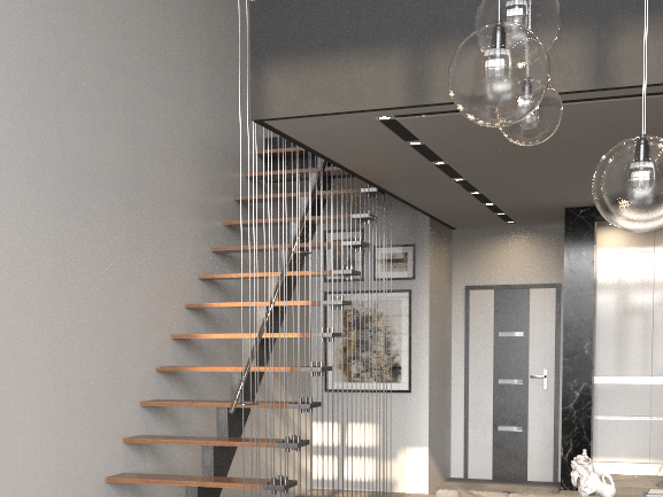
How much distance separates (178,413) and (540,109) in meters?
4.68

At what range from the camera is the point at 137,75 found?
6.74 meters

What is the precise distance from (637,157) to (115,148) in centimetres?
438

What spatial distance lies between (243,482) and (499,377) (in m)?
5.34

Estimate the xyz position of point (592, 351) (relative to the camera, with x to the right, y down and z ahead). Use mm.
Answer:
(2307, 926, 9048)

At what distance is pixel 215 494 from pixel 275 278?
182 cm

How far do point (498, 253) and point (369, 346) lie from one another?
1.87 meters

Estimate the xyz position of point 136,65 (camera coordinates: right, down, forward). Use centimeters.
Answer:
(-127, -116, 673)

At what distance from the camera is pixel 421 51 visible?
16.9 feet

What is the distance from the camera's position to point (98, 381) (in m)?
6.01

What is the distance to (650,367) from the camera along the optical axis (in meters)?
9.20

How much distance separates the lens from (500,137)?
598 cm

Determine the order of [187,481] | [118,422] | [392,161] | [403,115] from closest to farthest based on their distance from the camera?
[403,115] → [187,481] → [118,422] → [392,161]

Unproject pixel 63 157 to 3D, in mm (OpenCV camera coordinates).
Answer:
(-1526, -511, 5812)

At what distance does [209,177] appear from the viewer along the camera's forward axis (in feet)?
25.5

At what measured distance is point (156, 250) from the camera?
6867 mm

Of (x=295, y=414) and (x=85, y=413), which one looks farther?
(x=295, y=414)

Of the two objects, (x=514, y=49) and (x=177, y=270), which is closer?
(x=514, y=49)

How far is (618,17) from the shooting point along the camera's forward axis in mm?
4899

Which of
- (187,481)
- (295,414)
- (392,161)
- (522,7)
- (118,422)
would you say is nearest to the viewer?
(522,7)

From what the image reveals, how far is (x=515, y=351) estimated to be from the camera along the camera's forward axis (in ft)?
34.8

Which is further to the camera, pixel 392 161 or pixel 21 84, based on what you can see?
pixel 392 161

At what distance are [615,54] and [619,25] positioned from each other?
5.0 inches
